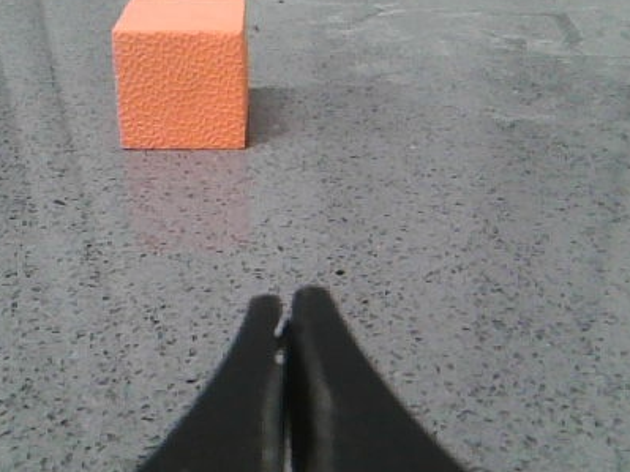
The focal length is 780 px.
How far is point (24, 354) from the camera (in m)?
0.242
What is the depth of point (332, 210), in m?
0.322
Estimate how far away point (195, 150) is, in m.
0.374
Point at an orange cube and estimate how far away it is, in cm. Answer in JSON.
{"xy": [177, 44], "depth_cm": 35.2}
